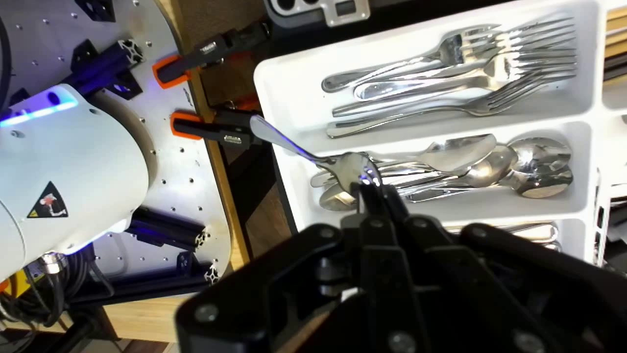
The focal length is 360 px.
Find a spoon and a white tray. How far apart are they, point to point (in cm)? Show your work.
Spoon: pixel (542, 153), depth ≈ 33.5 cm
White tray: pixel (560, 113), depth ≈ 29.8 cm
Difference in the image plane ≈ 3.2 cm
Depth difference = 33.5 − 29.8 = 3.7 cm
Distance = √(difference in the image plane² + depth difference²) = √(3.2² + 3.7²) = 4.9 cm
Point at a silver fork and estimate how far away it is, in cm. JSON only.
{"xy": [512, 64], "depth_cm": 31.2}
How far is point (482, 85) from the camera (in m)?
0.326
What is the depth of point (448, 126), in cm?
33.2
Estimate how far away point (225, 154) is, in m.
0.472
